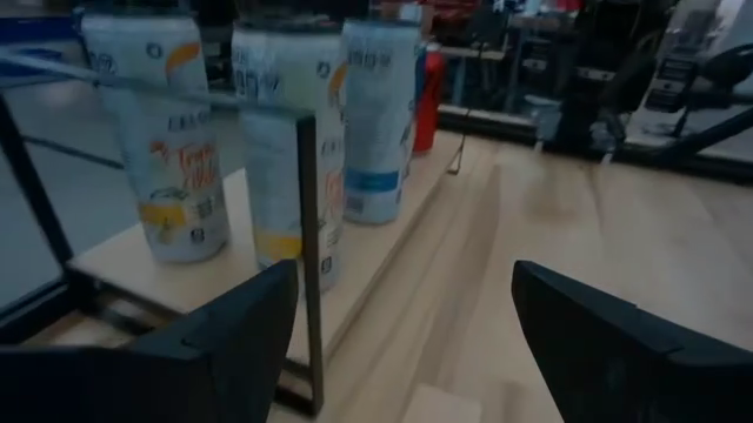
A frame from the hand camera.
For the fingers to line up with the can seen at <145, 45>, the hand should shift 127 mm to the left.
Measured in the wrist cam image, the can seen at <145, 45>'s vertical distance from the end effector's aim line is 71 mm up.
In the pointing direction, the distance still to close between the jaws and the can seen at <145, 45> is 109 mm.
